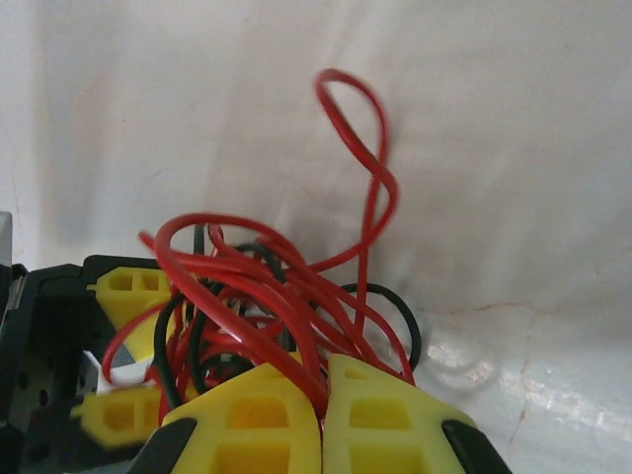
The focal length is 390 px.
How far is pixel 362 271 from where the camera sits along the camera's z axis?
0.467 feet

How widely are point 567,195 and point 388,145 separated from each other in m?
0.06

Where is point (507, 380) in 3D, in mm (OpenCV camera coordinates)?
(59, 44, 119)

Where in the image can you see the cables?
(267, 286)

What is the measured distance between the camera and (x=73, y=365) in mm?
172

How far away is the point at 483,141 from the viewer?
0.372ft

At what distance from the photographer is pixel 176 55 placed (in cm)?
19.7

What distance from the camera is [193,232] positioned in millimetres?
212

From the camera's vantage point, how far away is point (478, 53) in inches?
4.38

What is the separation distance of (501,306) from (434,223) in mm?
32

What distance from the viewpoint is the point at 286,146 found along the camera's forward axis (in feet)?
0.53

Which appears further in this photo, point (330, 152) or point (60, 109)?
point (60, 109)

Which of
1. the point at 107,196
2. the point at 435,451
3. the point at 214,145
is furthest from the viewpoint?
the point at 107,196

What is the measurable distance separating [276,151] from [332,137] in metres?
0.03

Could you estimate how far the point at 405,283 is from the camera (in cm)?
13.5

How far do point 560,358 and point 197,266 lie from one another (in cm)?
10.3

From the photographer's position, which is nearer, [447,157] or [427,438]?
[427,438]

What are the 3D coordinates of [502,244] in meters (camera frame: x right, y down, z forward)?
(0.056, 0.002, 0.114)
